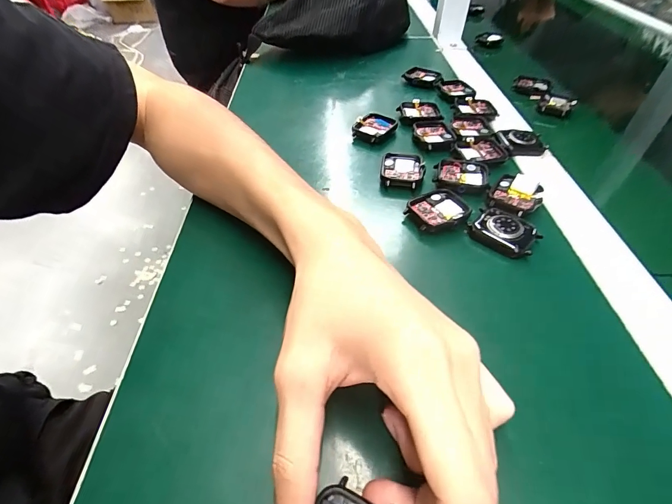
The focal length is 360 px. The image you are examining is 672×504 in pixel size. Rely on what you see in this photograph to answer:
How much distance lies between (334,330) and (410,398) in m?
0.044

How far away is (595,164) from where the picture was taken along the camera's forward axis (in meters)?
0.776

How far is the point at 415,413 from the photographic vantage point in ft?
0.424

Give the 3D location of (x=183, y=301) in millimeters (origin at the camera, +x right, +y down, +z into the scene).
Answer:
(-100, 32, 238)

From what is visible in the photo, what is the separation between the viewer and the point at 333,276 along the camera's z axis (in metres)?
0.181

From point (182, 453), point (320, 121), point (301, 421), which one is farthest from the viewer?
point (320, 121)

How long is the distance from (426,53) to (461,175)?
34.7 cm

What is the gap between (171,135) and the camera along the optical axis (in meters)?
0.290

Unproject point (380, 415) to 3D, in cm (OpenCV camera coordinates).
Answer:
(2.2, 8.1, 17.9)

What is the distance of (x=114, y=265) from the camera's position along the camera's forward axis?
1.275 m

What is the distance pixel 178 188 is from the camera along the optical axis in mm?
1508

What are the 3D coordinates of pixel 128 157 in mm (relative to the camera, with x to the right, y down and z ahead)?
(-874, -398, 1528)

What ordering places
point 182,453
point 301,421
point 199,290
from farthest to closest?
point 199,290 > point 182,453 > point 301,421

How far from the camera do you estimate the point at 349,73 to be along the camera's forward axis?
1.637 ft

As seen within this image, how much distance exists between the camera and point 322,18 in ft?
1.778

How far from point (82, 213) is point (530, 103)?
1571 mm

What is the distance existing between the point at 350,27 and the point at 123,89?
0.383 metres

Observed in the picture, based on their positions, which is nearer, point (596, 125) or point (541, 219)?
point (541, 219)

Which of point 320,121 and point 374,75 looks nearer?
point 320,121

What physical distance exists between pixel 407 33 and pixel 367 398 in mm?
603

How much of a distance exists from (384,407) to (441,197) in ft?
0.597

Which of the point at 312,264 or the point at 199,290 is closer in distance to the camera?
the point at 312,264

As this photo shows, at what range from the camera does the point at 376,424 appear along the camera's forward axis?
0.594ft
